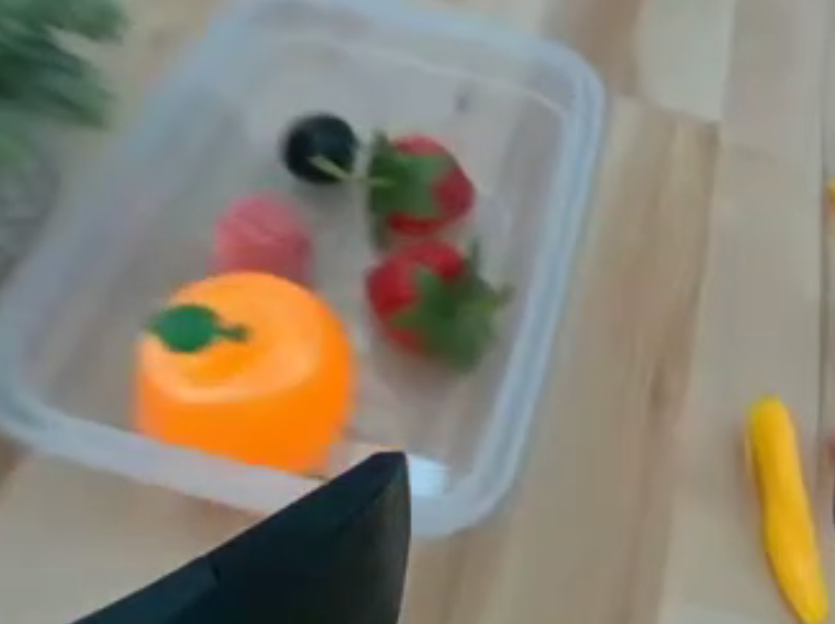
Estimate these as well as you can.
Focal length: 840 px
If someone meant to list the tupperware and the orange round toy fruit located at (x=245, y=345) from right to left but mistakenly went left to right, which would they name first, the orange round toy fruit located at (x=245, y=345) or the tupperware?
the orange round toy fruit

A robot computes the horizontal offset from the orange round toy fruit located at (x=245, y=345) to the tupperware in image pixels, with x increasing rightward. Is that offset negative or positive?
positive

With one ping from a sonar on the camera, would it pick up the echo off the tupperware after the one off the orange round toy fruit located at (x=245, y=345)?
yes

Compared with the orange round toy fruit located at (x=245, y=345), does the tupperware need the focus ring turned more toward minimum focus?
no

